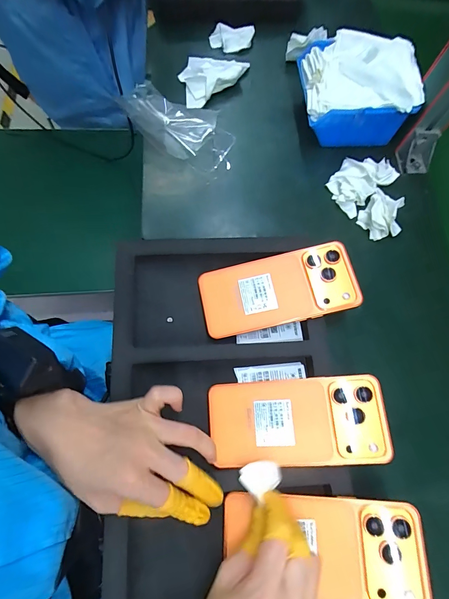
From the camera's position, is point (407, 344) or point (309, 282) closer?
point (309, 282)

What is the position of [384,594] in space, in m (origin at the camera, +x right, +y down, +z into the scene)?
(0.127, 0.233, 0.248)

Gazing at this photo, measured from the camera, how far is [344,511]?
269 millimetres

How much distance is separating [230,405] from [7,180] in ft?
2.415

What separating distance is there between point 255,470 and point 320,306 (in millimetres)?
167

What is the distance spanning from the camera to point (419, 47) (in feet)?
1.902

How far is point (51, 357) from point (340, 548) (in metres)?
0.279

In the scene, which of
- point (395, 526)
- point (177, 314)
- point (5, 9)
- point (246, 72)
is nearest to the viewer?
point (395, 526)

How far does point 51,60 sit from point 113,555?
816 millimetres

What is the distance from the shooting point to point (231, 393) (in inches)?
12.30

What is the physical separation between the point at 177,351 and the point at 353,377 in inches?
6.79

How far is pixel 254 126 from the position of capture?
44.8cm

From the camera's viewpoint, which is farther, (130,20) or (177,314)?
(130,20)

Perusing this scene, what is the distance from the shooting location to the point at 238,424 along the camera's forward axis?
0.304 m

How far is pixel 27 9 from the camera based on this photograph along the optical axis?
0.515m

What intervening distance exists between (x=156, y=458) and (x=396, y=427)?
0.830ft

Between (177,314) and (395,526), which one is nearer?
(395,526)

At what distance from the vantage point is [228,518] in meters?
0.284

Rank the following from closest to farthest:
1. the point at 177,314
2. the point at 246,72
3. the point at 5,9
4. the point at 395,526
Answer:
the point at 395,526, the point at 177,314, the point at 246,72, the point at 5,9

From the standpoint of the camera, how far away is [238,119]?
0.450 metres

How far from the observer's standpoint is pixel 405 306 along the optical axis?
380 millimetres

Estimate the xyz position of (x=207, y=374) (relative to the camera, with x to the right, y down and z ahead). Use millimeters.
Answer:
(-18, 79, 332)

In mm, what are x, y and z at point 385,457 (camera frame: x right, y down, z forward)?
(141, 139, 276)
